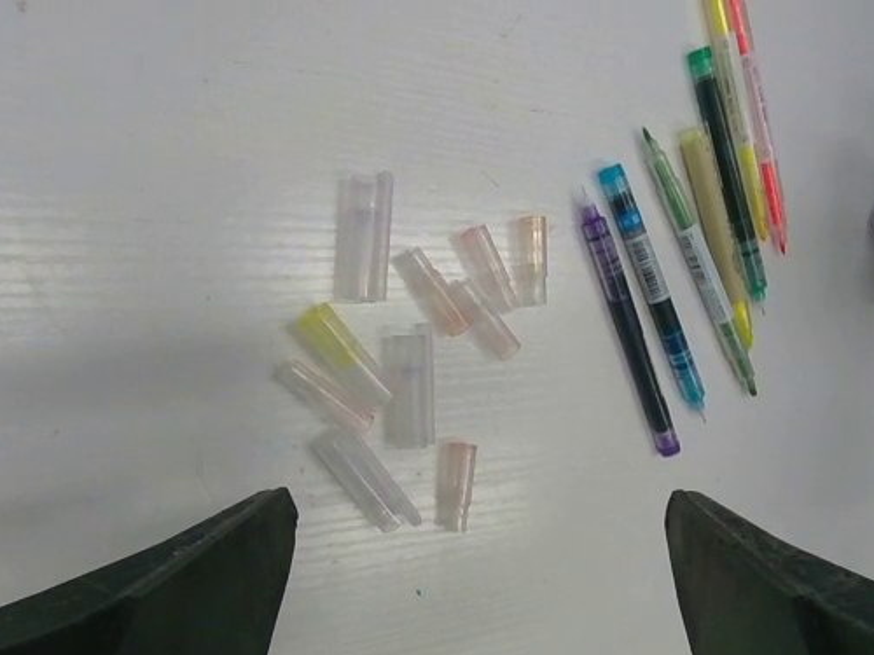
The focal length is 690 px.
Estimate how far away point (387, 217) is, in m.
0.231
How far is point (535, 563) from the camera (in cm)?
28.1
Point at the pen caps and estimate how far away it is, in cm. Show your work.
Location: (406, 341)
Opposite edges: (404, 334), (410, 448)
Size in the image = sqrt((410 - 404)**2 + (448 - 334)**2) = 114 px
Actual size ~ 4.0 cm
Depth = focal length * actual size / size in the image = 690 * 4.0 / 114 = 24.2 cm
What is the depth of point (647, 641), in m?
0.320
